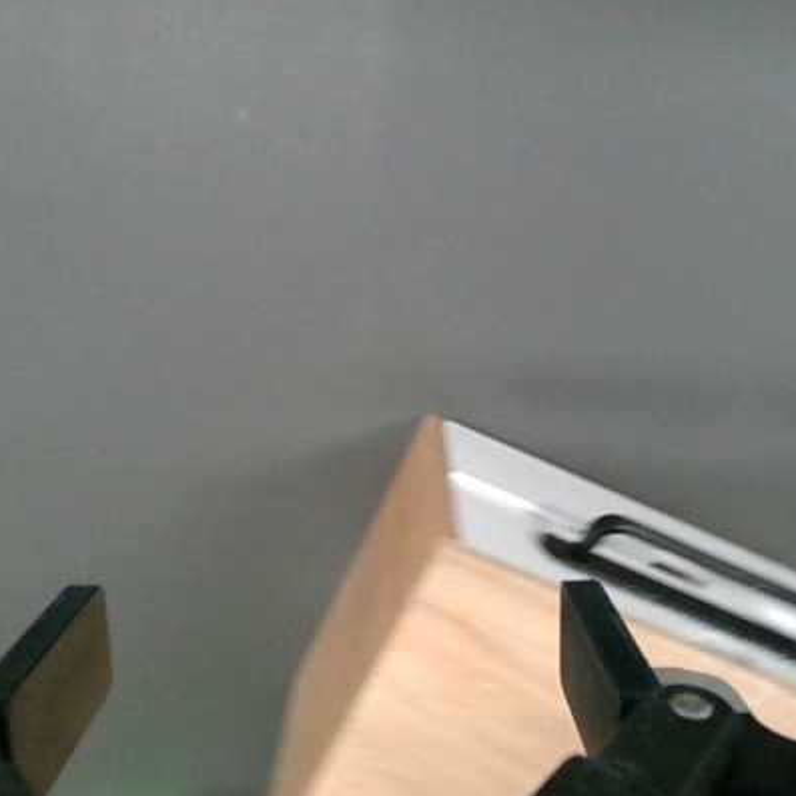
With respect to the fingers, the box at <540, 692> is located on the right.
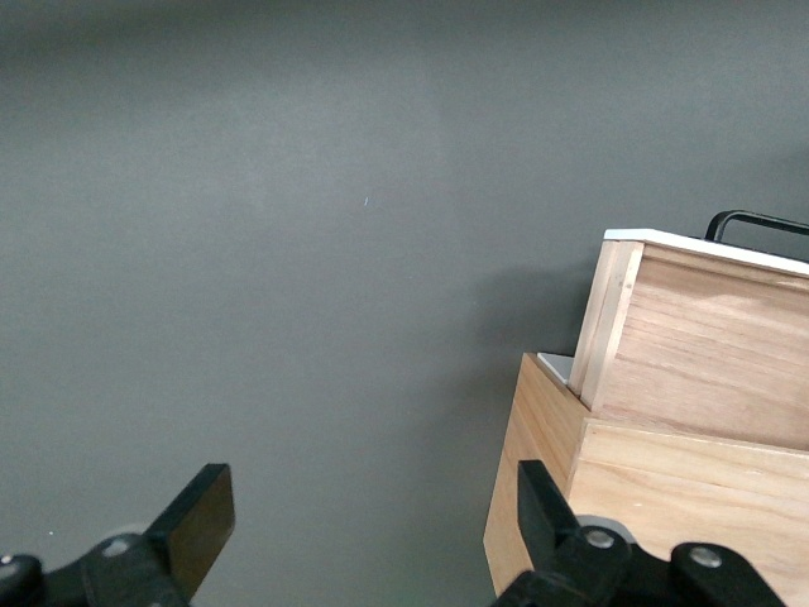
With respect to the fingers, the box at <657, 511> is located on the right.
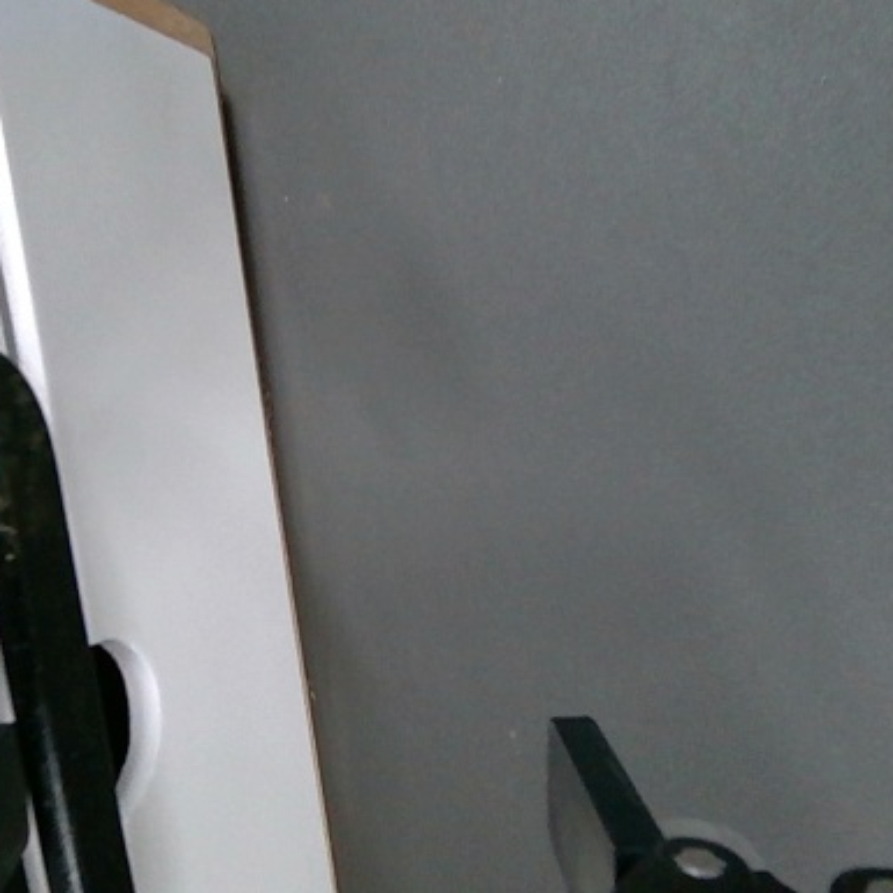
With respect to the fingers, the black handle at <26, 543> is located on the left.
